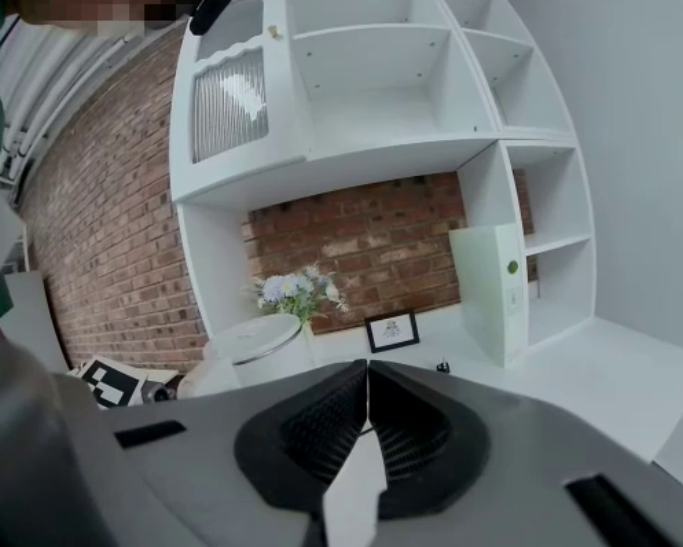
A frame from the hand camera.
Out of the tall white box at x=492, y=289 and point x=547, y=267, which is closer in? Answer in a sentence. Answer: Weighing the tall white box at x=492, y=289 against point x=547, y=267 for camera distance, the nearer is the tall white box at x=492, y=289.
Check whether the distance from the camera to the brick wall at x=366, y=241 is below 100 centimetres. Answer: Yep
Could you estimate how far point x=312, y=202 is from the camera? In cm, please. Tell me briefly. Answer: From the lens, point x=312, y=202 is about 66.7 centimetres away.
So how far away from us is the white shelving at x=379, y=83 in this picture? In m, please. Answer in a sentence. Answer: The camera sees the white shelving at x=379, y=83 at a depth of 0.497 metres.
